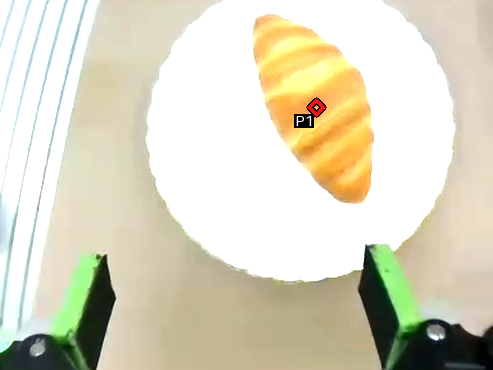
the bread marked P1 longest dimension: 0.126 m
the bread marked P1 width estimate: 0.068 m
